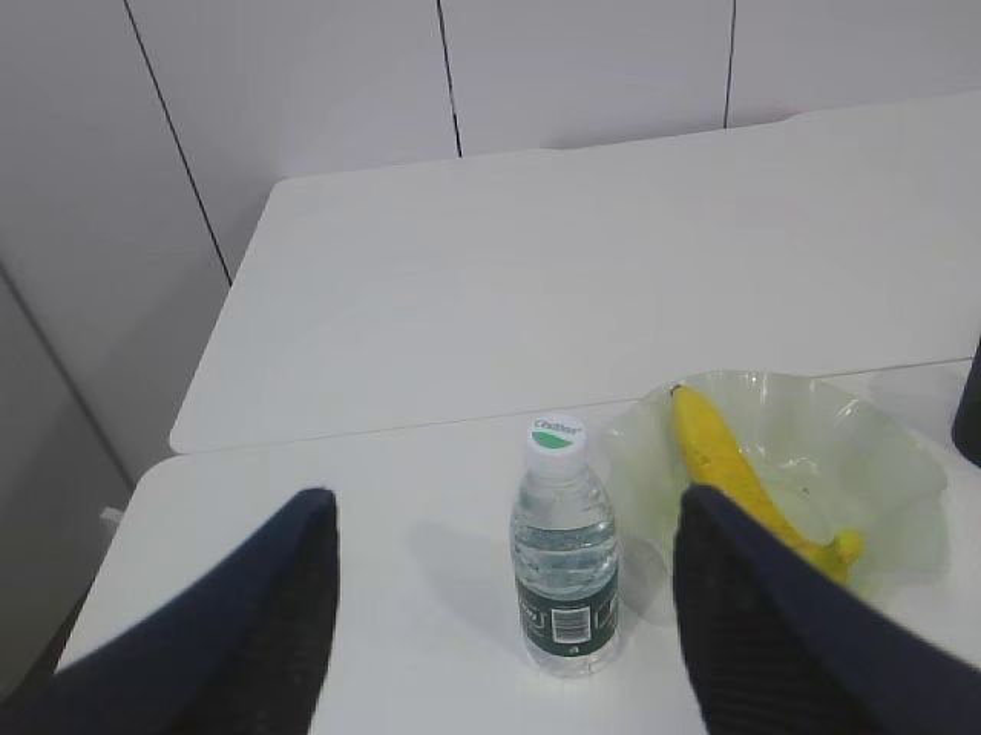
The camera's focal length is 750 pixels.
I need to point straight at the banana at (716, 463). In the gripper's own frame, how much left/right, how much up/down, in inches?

right: 5.9 / down: 7.6

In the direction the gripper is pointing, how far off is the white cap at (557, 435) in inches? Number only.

8.6

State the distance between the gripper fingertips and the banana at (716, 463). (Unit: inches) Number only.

17.0

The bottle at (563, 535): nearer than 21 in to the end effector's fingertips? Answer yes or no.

Yes.

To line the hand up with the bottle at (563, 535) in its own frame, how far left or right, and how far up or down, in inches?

right: 1.3 / down: 6.2

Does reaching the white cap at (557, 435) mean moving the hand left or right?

right

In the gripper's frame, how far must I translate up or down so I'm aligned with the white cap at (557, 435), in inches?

down: 3.9

